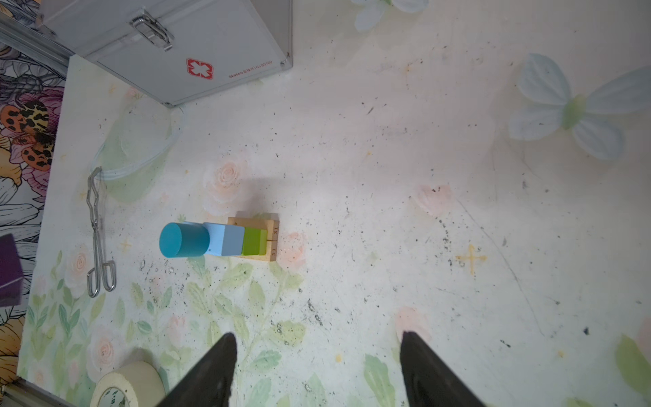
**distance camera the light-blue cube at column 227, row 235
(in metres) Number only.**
0.228

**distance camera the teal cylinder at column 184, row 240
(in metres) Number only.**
0.204

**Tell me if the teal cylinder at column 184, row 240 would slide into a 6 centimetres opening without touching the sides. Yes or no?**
Yes

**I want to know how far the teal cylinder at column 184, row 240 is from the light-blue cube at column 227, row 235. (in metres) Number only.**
0.038

